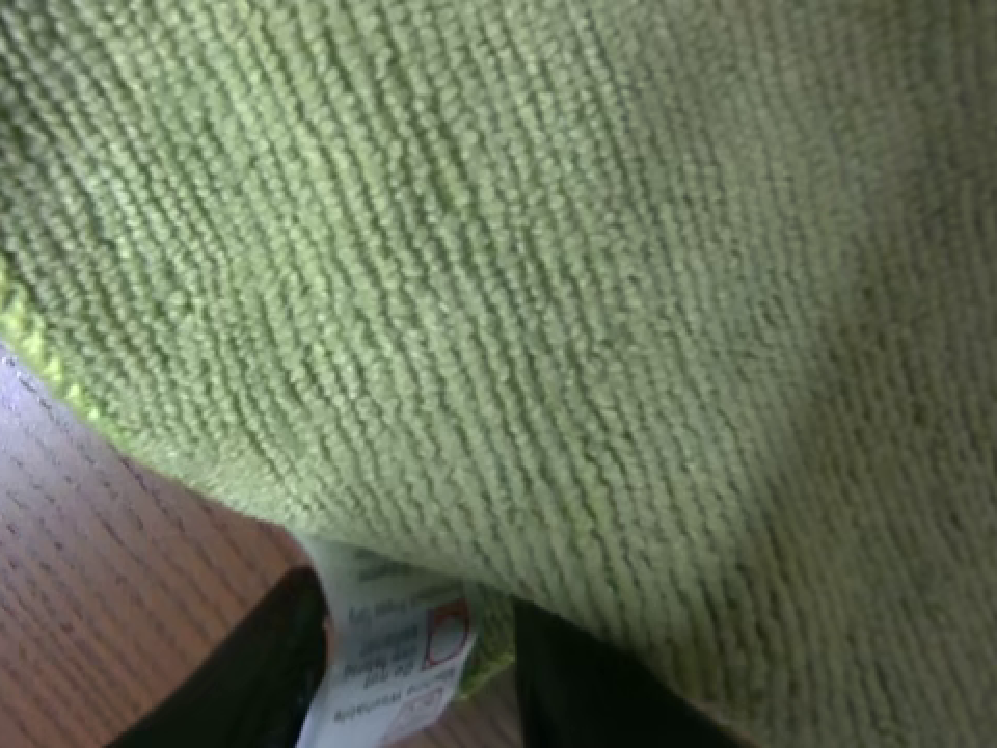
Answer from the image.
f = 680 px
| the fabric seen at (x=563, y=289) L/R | right |
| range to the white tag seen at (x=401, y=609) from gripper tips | 0.5 inches |
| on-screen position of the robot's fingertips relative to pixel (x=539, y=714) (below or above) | above |
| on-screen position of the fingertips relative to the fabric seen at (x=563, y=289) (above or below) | below |
